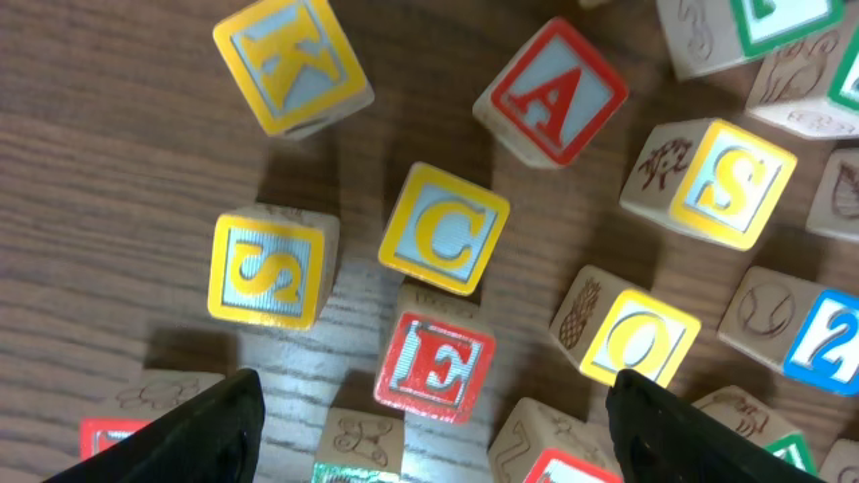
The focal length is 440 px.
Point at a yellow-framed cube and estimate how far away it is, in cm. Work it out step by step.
Pixel: (282, 42)
Edges: (241, 90), (345, 36)
Apparent span = sqrt((345 - 241)^2 + (90 - 36)^2) = 117 px
True span ≈ 3.0 cm
Distance from the camera = focal length * true span / apparent span = 440 * 3.0 / 117 = 11.3 cm
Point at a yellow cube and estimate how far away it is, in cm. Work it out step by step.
Pixel: (448, 219)
Edges: (393, 209), (491, 250)
Apparent span = sqrt((491 - 393)^2 + (250 - 209)^2) = 106 px
True span ≈ 3.0 cm
Distance from the camera = focal length * true span / apparent span = 440 * 3.0 / 106 = 12.5 cm
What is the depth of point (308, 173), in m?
0.15
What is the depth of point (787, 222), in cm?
16.0
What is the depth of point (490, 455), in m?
0.17
